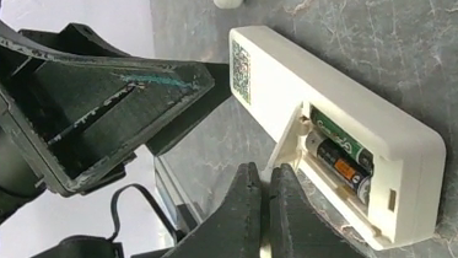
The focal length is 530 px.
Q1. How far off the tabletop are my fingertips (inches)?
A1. 1.9

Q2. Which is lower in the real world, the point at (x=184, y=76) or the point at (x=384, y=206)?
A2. point at (x=384, y=206)

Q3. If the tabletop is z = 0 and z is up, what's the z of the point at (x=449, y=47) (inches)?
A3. 0.0

